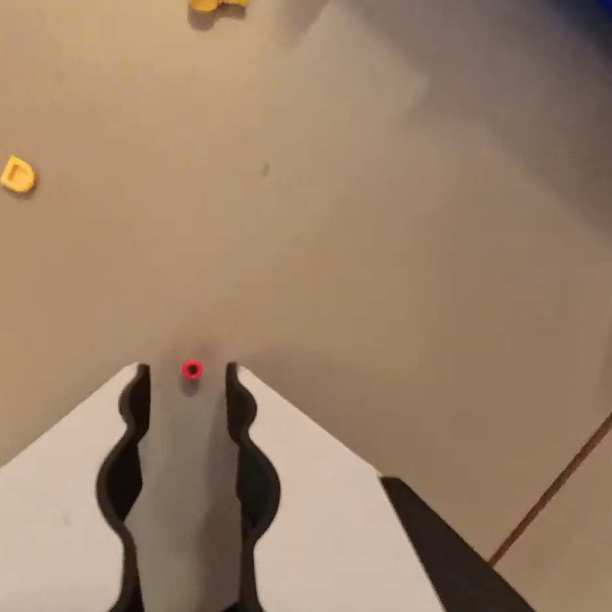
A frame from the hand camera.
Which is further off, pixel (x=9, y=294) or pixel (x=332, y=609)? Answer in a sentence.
It's pixel (x=9, y=294).
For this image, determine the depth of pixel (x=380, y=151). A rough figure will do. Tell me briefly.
Roughly 0.18 m.
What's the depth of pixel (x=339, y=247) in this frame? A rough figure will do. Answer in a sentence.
The camera is 0.17 m from pixel (x=339, y=247).
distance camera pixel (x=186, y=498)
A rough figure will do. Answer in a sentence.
Its depth is about 0.16 m.
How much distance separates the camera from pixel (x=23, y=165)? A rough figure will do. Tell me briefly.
Approximately 0.15 m.
